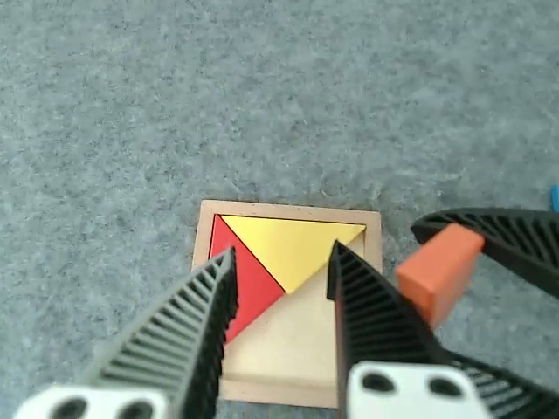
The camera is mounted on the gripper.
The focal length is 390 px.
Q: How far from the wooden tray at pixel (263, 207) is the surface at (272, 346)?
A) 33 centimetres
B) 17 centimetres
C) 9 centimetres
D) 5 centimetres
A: C
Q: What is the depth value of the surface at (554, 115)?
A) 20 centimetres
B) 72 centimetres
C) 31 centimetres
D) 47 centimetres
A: C
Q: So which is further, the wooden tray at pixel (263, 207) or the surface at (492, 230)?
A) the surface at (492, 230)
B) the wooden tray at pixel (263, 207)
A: B
